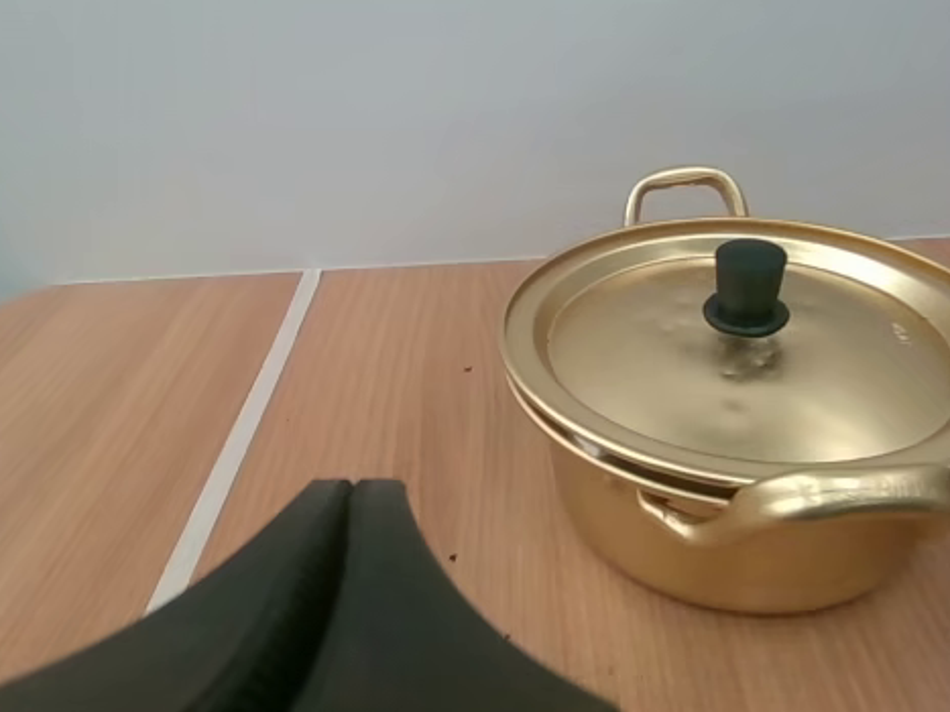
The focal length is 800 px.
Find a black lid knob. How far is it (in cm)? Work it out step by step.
Location: (743, 308)
Edges: (746, 239), (746, 336)
Size in the image = 336 − 239 = 97 px
Real size ≈ 3.3 cm
Depth = focal length × real size / size in the image = 800 × 3.3 / 97 = 27.2 cm
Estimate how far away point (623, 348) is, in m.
0.272
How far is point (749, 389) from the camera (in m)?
0.241
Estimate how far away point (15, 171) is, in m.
0.493
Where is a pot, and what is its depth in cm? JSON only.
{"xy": [772, 399], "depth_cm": 23.7}
